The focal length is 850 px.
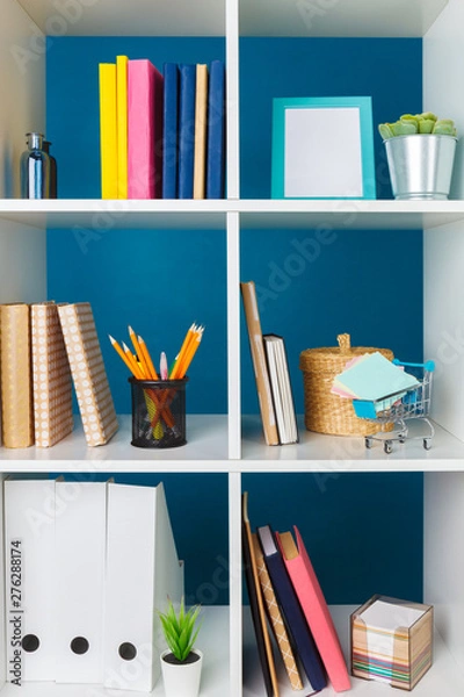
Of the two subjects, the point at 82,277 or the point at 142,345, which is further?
the point at 82,277

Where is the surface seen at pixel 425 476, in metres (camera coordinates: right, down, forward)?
(0.40, 0.27, 1.78)

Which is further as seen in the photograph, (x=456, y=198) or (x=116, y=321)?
(x=116, y=321)

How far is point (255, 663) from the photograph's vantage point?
4.99 feet

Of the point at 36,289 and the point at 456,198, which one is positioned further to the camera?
the point at 36,289

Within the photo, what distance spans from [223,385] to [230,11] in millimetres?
814

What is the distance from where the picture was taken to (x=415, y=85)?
1828mm

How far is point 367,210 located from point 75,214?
1.58 ft

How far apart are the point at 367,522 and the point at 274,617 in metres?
0.54

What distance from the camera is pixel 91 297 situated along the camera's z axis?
185 centimetres

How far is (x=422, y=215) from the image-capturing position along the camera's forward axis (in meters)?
1.41

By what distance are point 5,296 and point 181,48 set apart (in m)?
0.70

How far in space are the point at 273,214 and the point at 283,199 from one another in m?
0.06

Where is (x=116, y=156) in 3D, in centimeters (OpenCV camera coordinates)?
(-19, -32, 140)

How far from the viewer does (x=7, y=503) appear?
144cm

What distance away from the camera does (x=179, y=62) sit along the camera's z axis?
6.00ft

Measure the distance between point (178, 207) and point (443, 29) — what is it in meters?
0.66

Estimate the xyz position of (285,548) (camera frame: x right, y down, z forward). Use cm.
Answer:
(9, 35, 149)

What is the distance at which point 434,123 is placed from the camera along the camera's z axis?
1.41 meters

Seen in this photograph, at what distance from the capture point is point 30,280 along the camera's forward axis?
170cm

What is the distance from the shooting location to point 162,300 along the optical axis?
1.86m
